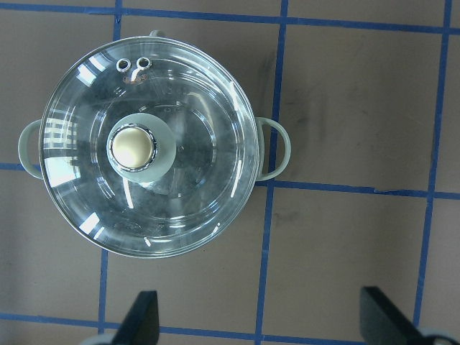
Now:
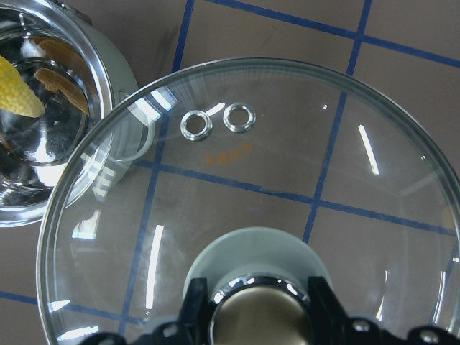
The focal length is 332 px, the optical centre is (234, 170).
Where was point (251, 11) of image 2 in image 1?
[339, 25]
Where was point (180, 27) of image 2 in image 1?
[276, 52]
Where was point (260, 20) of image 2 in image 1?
[349, 32]
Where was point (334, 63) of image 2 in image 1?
[426, 59]
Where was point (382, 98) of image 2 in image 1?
out of view
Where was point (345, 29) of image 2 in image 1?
[431, 25]
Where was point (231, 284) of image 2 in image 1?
out of view
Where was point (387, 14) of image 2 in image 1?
out of view
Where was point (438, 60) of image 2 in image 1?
out of view
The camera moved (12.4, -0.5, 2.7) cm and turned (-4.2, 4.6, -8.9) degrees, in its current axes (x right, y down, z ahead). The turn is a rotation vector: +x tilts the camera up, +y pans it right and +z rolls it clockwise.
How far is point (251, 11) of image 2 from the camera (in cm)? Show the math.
Match in image 1: (339, 25)
Lens distortion: small
Without the rotation = (339, 25) rotated by (4.2, -4.6, 8.9) degrees = (336, 16)
Parallax in x = 336 − 251 = 85 px
Pixels from centre = 336 − 234 = 102 px
Depth = (focal length × move right − pixels from centre × move ahead) ÷ parallax = (332 × 12.4 − 102 × 2.7) ÷ 85 = (4116.8 − 275.4) ÷ 85 = 3841.4 ÷ 85 = 45.2 cm
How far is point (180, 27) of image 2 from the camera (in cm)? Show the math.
Match in image 1: (276, 52)
Lens distortion: small
Without the rotation = (276, 52) rotated by (4.2, -4.6, 8.9) degrees = (270, 31)
Parallax in x = 270 − 180 = 90 px
Pixels from centre = 270 − 234 = 36 px
Depth = (focal length × move right − pixels from centre × move ahead) ÷ parallax = (332 × 12.4 − 36 × 2.7) ÷ 90 = (4116.8 − 97.2) ÷ 90 = 4019.6 ÷ 90 = 44.7 cm
